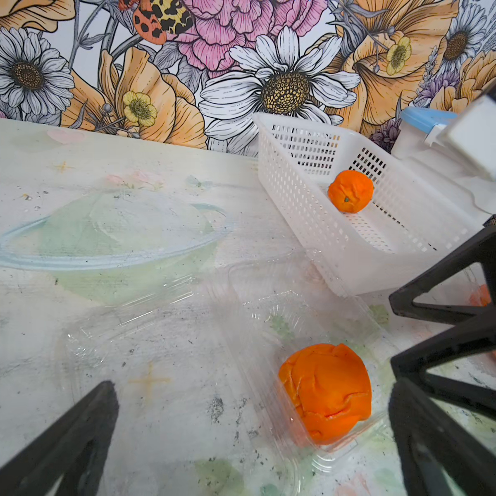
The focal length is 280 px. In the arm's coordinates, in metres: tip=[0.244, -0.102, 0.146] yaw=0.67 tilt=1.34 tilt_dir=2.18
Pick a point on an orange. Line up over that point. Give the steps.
Orange: at (325, 377)
Spot straight below the gripper: (198, 489)
Offset right in the picture ≈ 0.076 m
Offset up in the picture ≈ 0.054 m
Picture right, in the arm's axes = (cos(yaw), sin(yaw)) = (cos(0.67), sin(0.67)) = (0.784, 0.621)
Picture up, in the arm's axes = (-sin(yaw), cos(yaw)) = (-0.621, 0.784)
Move = offset right * picture right + offset up * picture up = 0.076 * (0.784, 0.621) + 0.054 * (-0.621, 0.784) = (0.026, 0.090) m
New position = tip + move = (0.244, -0.102) + (0.026, 0.090) = (0.270, -0.012) m
Length of the move = sqrt(0.026^2 + 0.090^2) = 0.094 m
Lined up before moving (within 0.02 m)? 0.094 >= 0.02, so no
